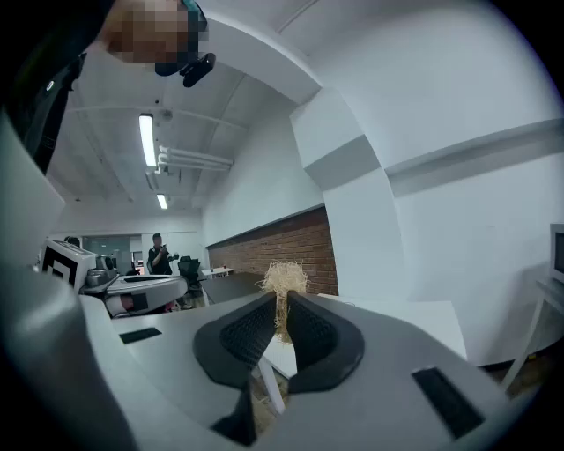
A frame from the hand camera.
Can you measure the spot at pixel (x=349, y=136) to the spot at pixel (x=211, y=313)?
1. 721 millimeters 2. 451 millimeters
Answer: 1
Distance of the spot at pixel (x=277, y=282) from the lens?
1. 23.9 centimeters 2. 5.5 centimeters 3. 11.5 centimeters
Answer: 3
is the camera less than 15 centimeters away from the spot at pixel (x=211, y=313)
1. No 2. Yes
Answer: 2
